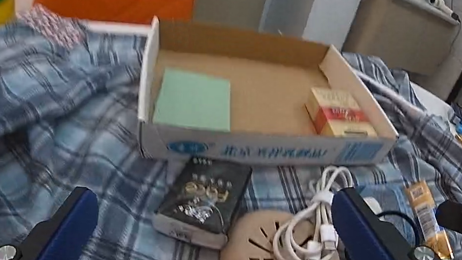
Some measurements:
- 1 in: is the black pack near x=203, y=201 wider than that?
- Yes
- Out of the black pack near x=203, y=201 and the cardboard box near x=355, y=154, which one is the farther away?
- The cardboard box
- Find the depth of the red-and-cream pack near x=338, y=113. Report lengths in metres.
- 0.296 m
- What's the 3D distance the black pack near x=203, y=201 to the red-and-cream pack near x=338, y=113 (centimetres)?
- 18.4 cm
